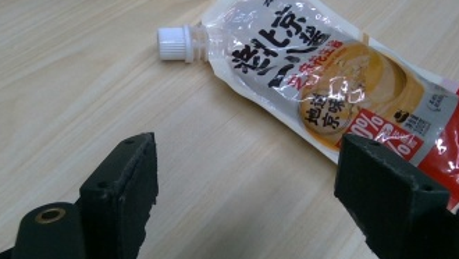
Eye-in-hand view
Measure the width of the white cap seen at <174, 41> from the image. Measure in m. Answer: Best guess: 0.018 m.
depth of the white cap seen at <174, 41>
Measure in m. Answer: Depth: 0.163 m.
